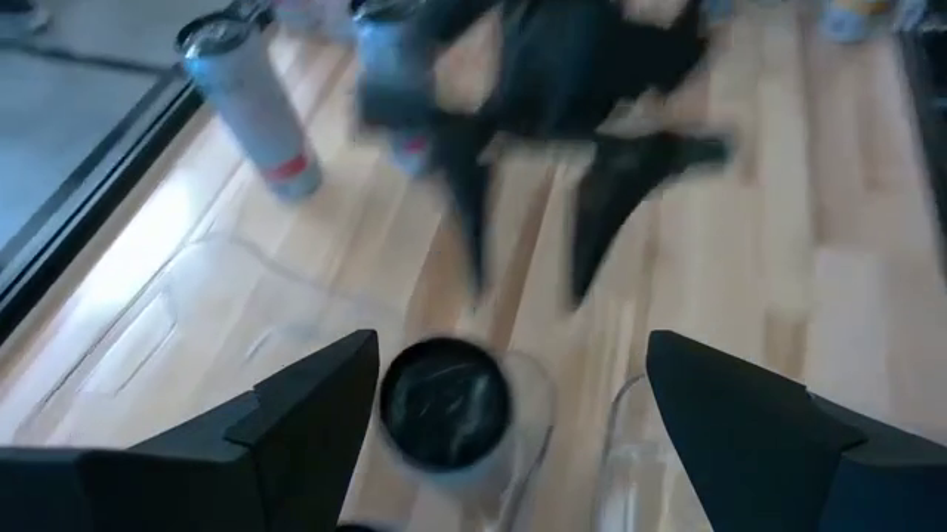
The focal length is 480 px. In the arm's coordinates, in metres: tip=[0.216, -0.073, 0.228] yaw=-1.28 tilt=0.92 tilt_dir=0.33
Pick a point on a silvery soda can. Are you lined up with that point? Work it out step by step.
Silvery soda can: pixel (222, 46)
Spot straight below the gripper: (516, 499)
Error right in the picture ≈ -0.194 m
Error up in the picture ≈ 0.273 m
Picture right, in the arm's axes = (cos(yaw), sin(yaw)) = (cos(-1.28), sin(-1.28)) = (0.287, -0.958)
Picture up, in the arm's axes = (-sin(yaw), cos(yaw)) = (0.958, 0.287)
Move = error right * picture right + error up * picture up = -0.194 * (0.287, -0.958) + 0.273 * (0.958, 0.287) = (0.206, 0.264) m
New position = tip + move = (0.216, -0.073) + (0.206, 0.264) = (0.422, 0.191) m
Length of the move = sqrt(0.206^2 + 0.264^2) = 0.335 m
Lined up (within 0.02 m)? 0.335 >= 0.02, so no
